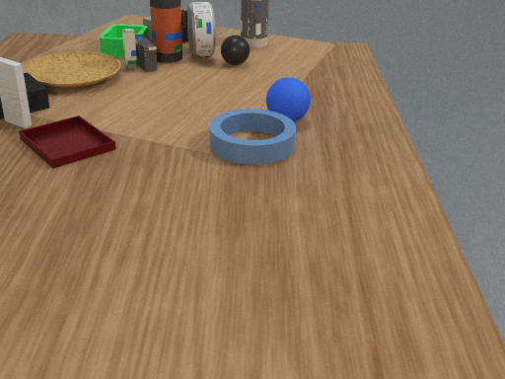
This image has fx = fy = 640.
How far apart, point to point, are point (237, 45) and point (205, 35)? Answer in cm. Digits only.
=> 5.2
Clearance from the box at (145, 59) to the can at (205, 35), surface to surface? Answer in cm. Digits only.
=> 6.2
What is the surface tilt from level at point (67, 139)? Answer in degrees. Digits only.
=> 0
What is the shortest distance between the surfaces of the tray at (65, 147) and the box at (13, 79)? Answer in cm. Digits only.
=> 2.4
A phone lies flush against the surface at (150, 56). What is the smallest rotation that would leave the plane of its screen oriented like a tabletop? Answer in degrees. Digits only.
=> 89
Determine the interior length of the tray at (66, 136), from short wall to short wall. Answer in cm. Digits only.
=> 8.8
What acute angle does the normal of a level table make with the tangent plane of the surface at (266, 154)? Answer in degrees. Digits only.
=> 0
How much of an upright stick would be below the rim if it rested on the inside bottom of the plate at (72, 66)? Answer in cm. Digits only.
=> 1.2
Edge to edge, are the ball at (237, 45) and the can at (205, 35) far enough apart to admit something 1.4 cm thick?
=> No
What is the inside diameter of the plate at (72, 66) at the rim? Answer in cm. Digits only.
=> 13.4
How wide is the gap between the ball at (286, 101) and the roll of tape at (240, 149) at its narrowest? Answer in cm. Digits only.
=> 0.5
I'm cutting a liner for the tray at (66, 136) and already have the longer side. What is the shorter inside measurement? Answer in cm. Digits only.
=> 7.4
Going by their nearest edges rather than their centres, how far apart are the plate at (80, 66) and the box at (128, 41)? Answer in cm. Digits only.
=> 1.0
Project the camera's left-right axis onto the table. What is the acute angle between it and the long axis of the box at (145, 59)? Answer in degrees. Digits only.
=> 63
